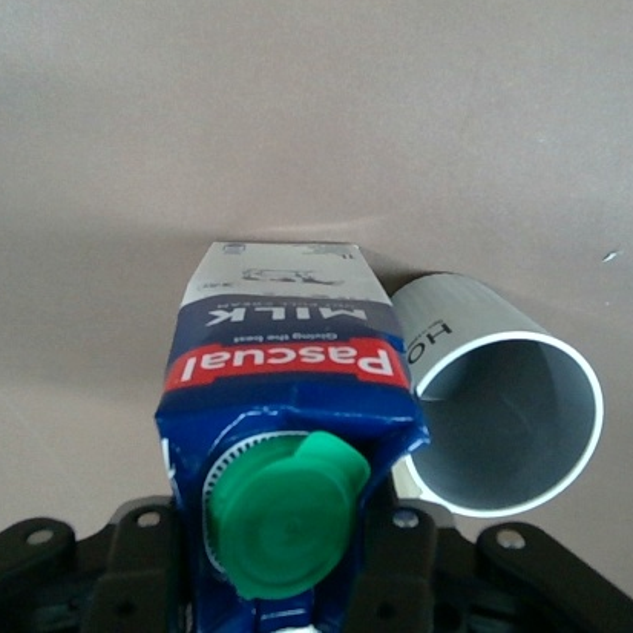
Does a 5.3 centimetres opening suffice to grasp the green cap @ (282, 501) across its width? Yep
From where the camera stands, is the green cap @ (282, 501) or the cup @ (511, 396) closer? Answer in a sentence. Of the green cap @ (282, 501) and the cup @ (511, 396), the camera is closer to the green cap.
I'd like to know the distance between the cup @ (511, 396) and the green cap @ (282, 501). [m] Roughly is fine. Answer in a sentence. The green cap @ (282, 501) lies at a distance from the cup @ (511, 396) of about 0.21 metres.
